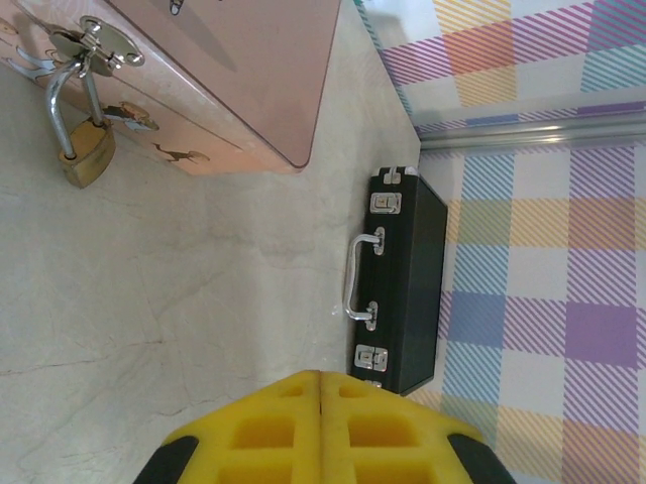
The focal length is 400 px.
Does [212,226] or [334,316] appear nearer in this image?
[212,226]

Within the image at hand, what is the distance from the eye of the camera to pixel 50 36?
0.14m

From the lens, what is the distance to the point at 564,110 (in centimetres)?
65.5

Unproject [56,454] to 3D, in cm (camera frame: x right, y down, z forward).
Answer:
(-13.3, 10.7, 19.9)

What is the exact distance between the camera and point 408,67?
618 mm

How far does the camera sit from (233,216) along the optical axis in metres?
0.31

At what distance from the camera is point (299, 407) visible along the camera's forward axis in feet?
0.24

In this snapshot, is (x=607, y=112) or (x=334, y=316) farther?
(x=607, y=112)

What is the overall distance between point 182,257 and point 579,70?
61.8cm

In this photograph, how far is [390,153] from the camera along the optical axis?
611 millimetres

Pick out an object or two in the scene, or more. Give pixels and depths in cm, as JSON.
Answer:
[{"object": "bench", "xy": [203, 304], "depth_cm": 28.3}]

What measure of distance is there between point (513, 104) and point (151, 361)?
0.68 metres

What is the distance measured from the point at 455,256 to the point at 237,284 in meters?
0.52

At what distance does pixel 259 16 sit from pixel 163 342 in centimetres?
19.9

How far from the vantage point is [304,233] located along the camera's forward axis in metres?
0.40

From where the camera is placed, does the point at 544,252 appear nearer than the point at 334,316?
No

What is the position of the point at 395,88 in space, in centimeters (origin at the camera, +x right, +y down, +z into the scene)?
(13.2, -26.3, 67.0)

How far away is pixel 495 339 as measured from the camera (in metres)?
0.65
